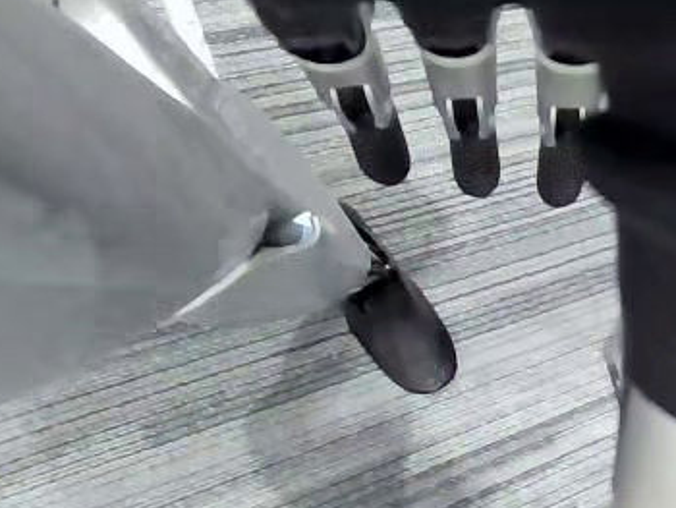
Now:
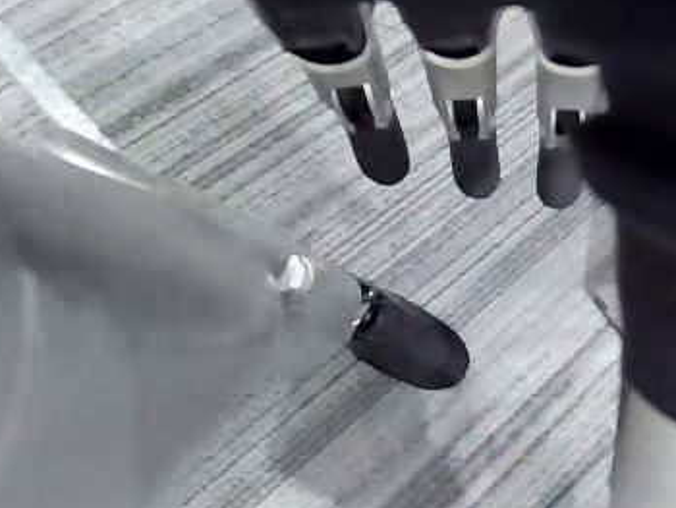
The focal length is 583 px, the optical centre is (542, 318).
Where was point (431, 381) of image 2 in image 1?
[409, 379]
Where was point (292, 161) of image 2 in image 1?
hidden
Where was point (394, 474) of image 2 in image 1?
[336, 460]
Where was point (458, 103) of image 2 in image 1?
on the gripper
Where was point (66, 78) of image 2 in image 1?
out of view
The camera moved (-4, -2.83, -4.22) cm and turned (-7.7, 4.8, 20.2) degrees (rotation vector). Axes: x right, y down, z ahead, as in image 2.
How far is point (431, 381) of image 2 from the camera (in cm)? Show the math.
Same point in image 1: (409, 379)
Lens distortion: small
Without the rotation = (409, 379) rotated by (7.7, -4.8, -20.2) degrees = (375, 354)
Disparity in x = 375 − 431 = -56 px
Pixels from centre = 375 − 542 = -167 px
Depth = (focal length × move right − pixels from centre × move ahead) ÷ disparity = (583 × (-4) − (-167) × (-4.22)) ÷ (-56) = (-2332 − 704.74) ÷ (-56) = -3036.74 ÷ (-56) = 54.2 cm
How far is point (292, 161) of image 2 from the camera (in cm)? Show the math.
Same point in image 1: hidden, so can't triangulate
Estimated depth ≈ 53.7 cm
